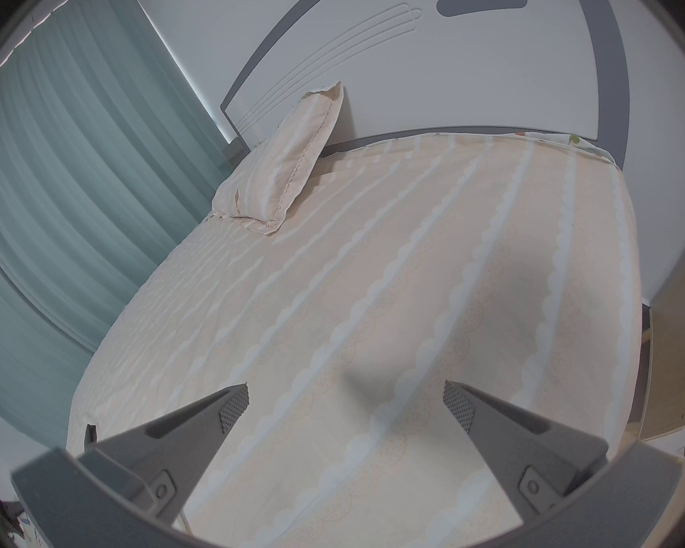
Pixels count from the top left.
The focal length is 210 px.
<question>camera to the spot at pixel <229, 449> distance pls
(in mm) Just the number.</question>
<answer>148</answer>
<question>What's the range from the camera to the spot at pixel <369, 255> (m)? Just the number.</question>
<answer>0.251</answer>
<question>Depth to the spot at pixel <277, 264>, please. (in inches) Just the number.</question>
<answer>12.6</answer>
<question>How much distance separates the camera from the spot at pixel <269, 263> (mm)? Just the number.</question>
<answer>334</answer>
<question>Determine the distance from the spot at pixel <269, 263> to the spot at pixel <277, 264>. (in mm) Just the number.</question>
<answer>24</answer>
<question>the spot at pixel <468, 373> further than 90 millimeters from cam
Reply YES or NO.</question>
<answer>YES</answer>
